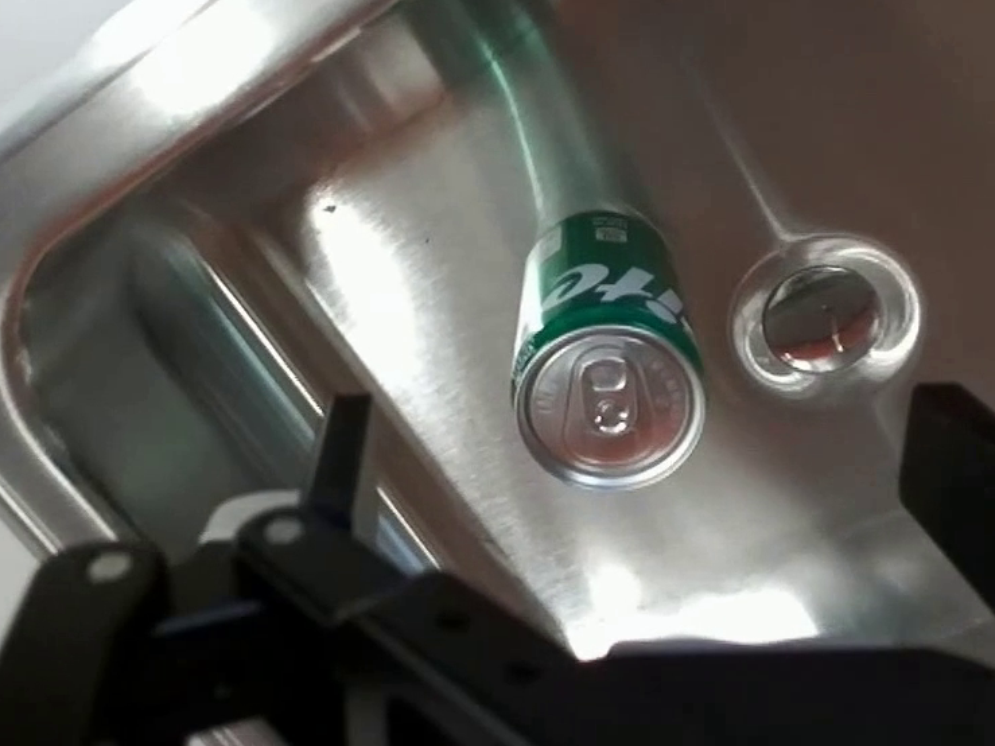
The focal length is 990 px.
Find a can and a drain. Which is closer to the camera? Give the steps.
Can: at (603, 361), depth ≈ 27.5 cm
Drain: at (826, 307), depth ≈ 36.7 cm
Depths: 27.5 < 36.7
Answer: can
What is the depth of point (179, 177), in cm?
34.3
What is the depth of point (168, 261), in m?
0.35
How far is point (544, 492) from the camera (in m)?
0.40
